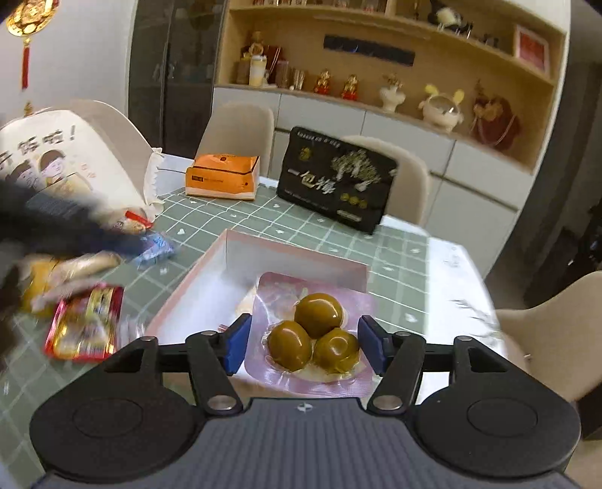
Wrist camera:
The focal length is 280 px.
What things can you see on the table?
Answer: An open box, a pack of round green-brown items, an orange box, a black bag, snack packets and a white bag.
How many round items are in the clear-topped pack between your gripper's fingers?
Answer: There are three round items in the pack.
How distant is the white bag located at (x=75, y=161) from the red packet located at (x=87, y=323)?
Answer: 30.7 cm
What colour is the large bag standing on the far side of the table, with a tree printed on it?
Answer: The bag with the tree on it is black.
